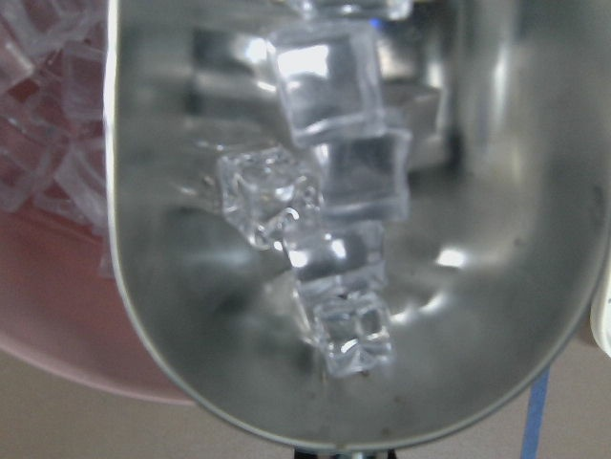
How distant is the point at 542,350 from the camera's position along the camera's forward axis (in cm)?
9.0

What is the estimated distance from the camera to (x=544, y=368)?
9.0cm

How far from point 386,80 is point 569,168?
4.2 centimetres

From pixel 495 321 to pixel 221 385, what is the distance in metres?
0.061

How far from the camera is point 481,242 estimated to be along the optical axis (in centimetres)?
10.0

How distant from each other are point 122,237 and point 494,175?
81 millimetres

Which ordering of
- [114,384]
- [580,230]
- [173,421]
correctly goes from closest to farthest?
1. [580,230]
2. [114,384]
3. [173,421]

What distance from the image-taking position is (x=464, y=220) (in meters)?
0.102

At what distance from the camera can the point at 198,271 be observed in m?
0.097

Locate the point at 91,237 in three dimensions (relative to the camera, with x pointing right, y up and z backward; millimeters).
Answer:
(-71, -3, -145)

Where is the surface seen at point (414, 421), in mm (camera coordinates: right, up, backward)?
(23, -41, -94)

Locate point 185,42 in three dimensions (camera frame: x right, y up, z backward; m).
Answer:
(-0.025, 0.038, -0.090)

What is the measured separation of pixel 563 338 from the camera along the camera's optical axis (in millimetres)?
89

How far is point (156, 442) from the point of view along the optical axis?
22.3 centimetres

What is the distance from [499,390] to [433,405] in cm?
1.4

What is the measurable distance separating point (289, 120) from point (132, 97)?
3.2cm

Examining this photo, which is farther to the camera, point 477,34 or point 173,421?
point 173,421

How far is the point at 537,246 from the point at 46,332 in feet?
0.391

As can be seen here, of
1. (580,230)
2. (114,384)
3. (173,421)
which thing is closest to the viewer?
(580,230)

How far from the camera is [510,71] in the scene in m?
0.091

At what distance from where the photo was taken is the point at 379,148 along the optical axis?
9.5 cm

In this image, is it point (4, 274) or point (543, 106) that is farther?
point (4, 274)

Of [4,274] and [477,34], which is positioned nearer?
[477,34]
